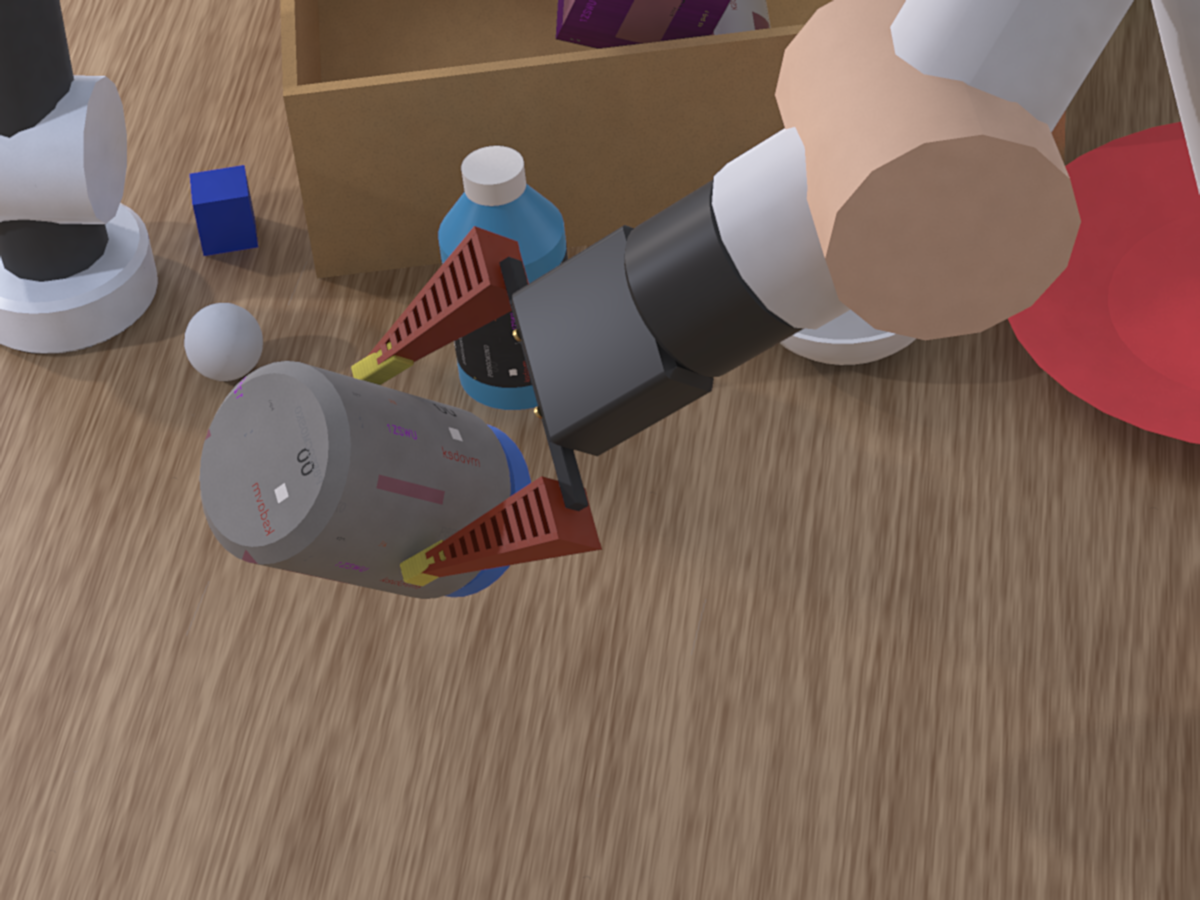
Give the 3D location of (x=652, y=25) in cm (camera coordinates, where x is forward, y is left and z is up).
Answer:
(163.6, -2.7, 21.7)

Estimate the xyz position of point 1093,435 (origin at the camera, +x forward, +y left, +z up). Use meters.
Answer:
(1.556, -0.240, 0.007)

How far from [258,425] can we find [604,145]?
1.496ft

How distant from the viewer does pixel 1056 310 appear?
63.25 inches

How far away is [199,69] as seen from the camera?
6.047 feet

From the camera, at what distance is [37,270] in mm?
1650

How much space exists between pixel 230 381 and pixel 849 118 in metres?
0.601

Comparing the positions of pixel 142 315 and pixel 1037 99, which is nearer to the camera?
pixel 1037 99

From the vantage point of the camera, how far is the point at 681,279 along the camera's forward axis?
3.825 ft

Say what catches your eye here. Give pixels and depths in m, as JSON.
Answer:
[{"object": "block", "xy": [223, 210], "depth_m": 1.698}]

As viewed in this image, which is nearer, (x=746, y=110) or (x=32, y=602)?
(x=32, y=602)

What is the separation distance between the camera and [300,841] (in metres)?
1.408

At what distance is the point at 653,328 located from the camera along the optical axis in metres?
1.176

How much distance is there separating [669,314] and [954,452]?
41.5 cm

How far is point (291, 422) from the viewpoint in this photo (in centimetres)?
123.2

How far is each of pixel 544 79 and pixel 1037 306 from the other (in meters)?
0.274

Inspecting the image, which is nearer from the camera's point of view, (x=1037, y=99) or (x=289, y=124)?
(x=1037, y=99)

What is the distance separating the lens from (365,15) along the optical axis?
1.864 metres
